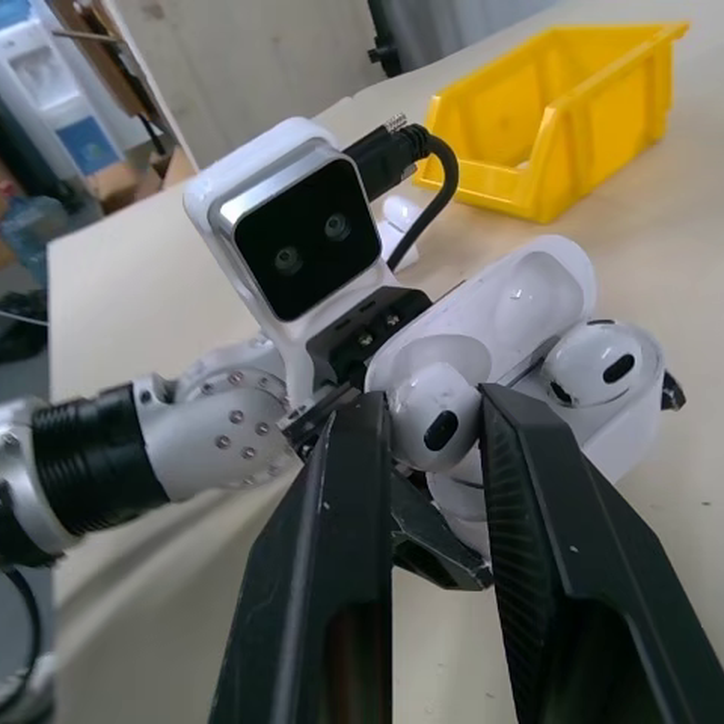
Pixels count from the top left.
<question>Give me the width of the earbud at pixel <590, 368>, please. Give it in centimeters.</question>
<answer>1.9 centimeters</answer>
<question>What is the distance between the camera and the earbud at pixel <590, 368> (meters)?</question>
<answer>0.116 meters</answer>
